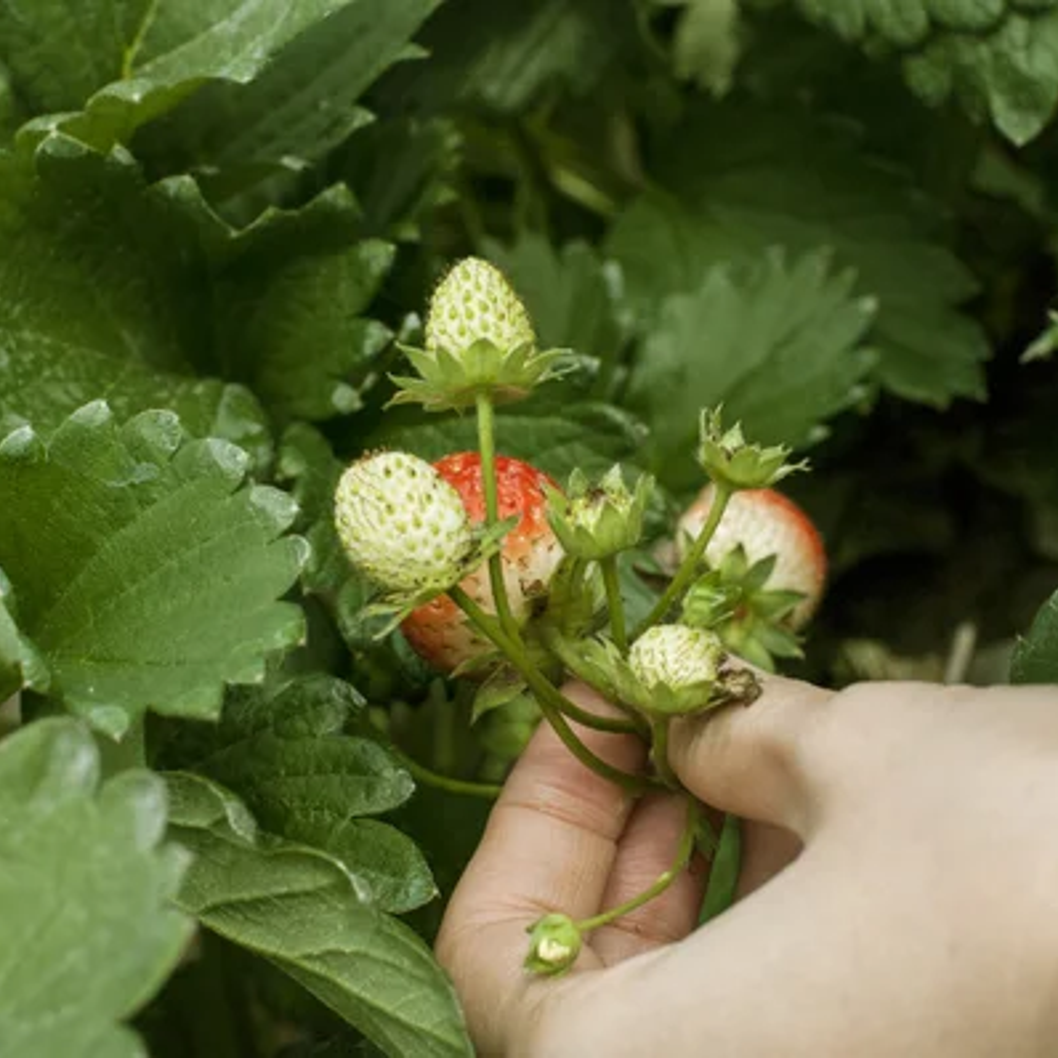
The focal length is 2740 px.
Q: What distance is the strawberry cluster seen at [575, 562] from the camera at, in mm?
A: 422 mm, roughly.
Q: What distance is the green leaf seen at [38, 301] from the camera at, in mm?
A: 479 mm, roughly.
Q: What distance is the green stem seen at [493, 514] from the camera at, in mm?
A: 413 mm, roughly.
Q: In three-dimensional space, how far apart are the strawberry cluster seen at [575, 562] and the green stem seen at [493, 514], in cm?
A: Just about 1.7 cm.
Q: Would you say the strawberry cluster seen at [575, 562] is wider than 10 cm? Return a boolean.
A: False
